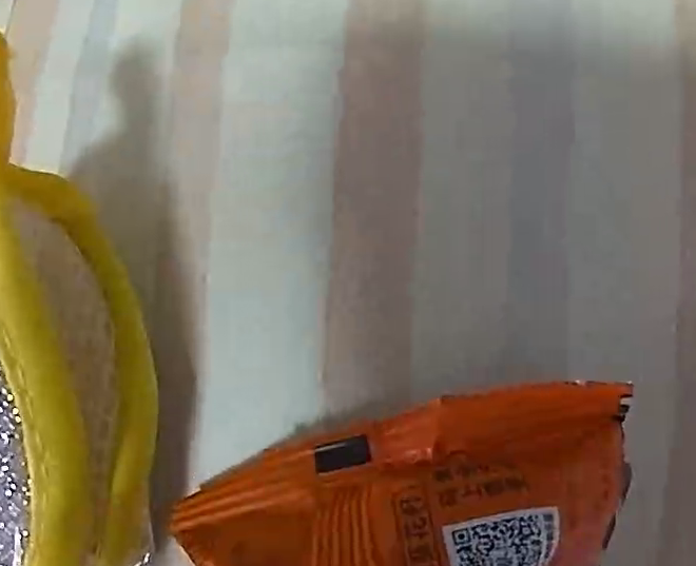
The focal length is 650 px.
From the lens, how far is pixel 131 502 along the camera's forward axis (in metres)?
0.11

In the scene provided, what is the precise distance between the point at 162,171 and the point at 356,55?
0.132 feet

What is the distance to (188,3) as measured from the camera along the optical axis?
118 mm

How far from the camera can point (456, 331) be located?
0.11 m

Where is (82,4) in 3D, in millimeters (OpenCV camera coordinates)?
(-56, -63, 121)

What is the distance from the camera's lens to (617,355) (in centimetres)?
10.6

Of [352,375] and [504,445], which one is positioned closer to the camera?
[504,445]

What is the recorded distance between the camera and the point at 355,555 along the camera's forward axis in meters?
0.08

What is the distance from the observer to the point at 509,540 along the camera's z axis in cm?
8.0

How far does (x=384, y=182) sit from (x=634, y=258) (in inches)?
1.80

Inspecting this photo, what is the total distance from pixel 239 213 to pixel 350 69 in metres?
0.03

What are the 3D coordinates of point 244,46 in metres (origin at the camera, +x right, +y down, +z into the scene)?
(-0.020, -0.045, 0.116)

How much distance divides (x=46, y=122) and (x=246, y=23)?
44 millimetres

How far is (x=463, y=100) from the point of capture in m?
0.11

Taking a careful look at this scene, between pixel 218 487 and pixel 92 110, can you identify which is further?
pixel 92 110

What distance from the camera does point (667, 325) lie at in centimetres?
10.6

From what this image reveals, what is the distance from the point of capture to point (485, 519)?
3.20 inches

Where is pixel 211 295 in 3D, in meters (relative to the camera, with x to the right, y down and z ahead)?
(-0.024, 0.001, 0.114)

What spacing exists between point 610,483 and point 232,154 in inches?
3.31
